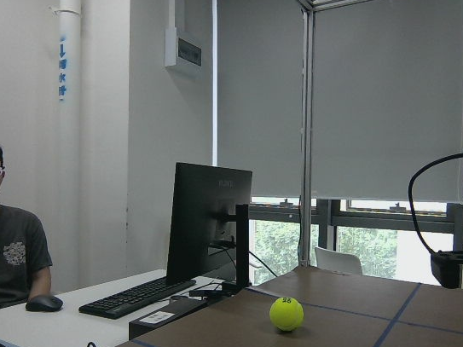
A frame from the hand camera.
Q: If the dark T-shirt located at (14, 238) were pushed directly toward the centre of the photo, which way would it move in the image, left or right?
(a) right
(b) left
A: a
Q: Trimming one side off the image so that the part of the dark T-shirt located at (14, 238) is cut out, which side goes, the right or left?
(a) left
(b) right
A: a
